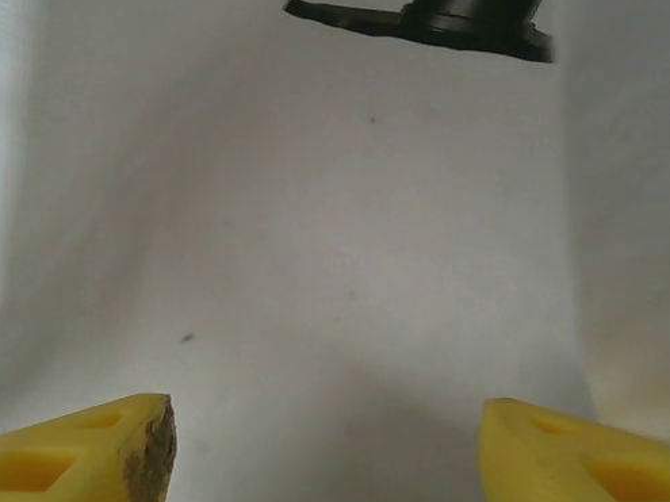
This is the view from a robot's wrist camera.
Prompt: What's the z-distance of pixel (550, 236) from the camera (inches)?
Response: 5.2 in

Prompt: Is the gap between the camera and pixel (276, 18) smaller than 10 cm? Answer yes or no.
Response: No

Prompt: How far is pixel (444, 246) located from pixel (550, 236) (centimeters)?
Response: 2.6 cm

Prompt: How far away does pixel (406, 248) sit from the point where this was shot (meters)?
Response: 0.138 m

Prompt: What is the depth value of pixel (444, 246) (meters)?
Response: 0.136 m

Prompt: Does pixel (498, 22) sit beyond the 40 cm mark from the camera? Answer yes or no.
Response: No

